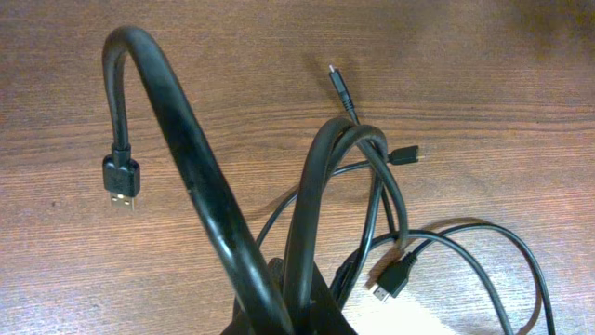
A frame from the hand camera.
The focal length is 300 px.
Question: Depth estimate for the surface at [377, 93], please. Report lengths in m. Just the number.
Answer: 0.300

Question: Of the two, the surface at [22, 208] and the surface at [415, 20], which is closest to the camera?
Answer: surface at [22, 208]

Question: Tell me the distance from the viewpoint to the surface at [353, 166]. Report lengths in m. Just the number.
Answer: 0.288

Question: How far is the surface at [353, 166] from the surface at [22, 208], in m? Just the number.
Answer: 0.284

